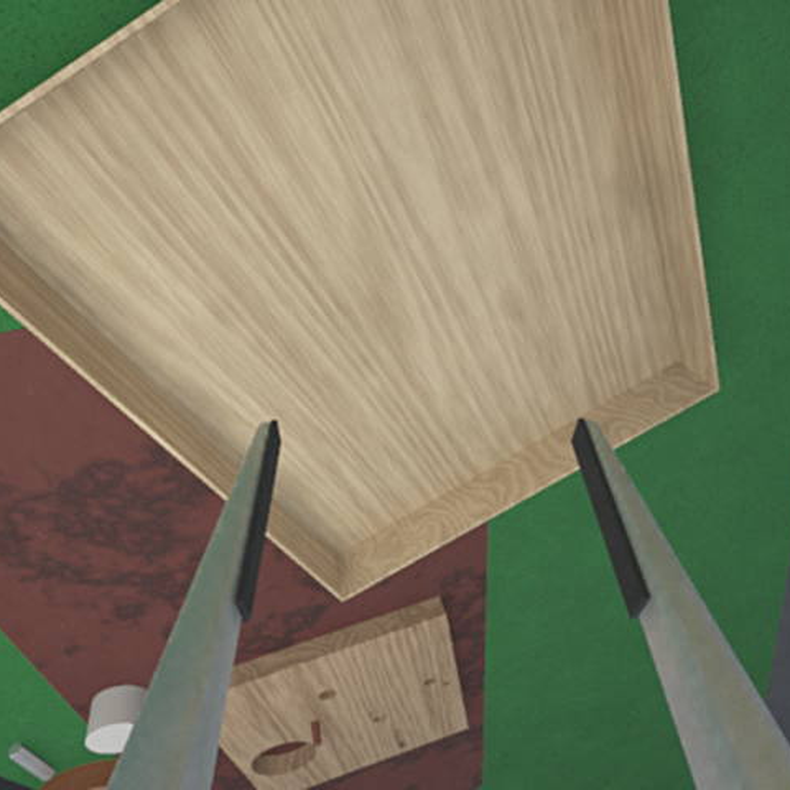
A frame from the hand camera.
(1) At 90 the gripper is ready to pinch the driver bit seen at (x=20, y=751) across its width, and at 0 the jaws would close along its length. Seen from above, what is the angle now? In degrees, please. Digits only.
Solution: 81
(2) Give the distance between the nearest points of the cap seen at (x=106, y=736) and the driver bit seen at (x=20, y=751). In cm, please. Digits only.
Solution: 5.2
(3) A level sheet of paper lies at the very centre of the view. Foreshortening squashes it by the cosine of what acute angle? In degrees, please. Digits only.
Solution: 38
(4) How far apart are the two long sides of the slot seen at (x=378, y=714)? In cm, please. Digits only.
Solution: 1.1
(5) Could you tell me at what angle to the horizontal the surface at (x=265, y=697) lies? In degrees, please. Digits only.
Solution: 0
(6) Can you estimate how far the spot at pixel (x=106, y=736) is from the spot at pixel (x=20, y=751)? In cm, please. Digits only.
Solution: 7.1
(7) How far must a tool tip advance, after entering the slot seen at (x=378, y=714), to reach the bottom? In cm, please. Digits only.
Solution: 0.4
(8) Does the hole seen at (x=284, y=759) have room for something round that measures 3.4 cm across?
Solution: yes
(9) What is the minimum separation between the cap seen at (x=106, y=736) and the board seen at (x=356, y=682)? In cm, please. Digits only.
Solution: 2.3
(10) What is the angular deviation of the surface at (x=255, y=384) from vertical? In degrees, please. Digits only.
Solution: 90
